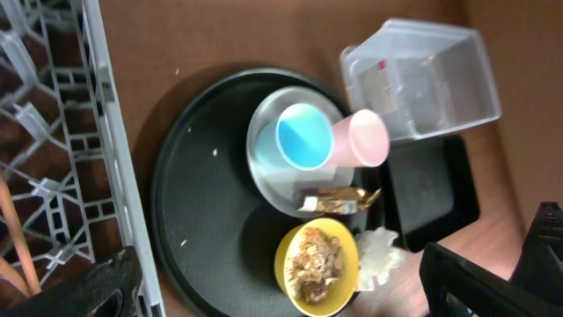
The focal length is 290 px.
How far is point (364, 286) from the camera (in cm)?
37.1
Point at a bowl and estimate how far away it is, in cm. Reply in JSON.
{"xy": [332, 298], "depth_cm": 37.3}
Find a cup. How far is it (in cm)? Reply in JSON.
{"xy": [296, 140], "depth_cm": 37.1}
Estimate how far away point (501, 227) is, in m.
0.73
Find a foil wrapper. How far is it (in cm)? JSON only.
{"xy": [339, 201], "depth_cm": 41.0}
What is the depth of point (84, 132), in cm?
28.8
